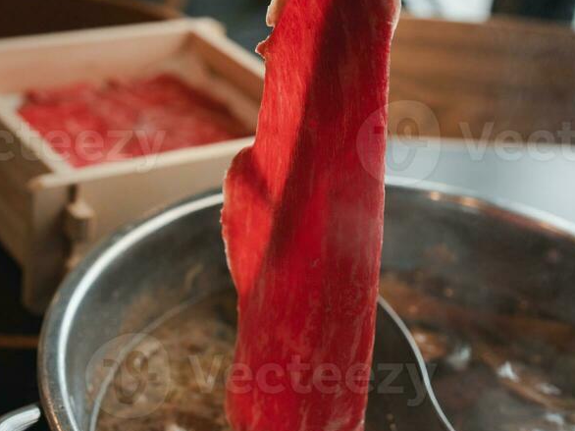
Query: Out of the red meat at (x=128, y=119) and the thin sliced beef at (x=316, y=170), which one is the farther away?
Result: red meat
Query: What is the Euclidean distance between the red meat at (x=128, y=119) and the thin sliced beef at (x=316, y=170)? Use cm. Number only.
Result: 21.2
